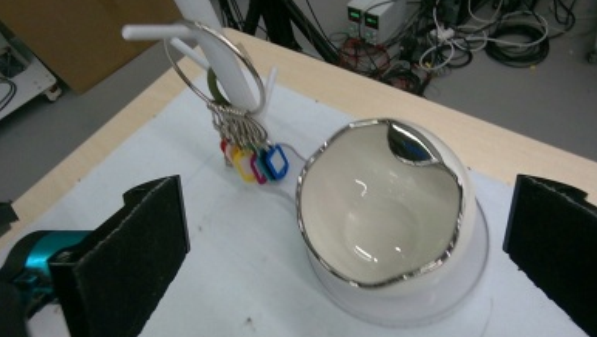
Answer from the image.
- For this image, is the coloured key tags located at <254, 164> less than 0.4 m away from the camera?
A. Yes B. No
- A.
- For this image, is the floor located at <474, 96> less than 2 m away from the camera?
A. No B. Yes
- B.
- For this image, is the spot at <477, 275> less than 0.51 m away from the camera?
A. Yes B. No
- A.
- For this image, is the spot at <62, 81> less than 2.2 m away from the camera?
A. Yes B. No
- A.
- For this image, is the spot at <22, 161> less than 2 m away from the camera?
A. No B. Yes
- B.
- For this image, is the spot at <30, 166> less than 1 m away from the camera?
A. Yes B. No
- B.
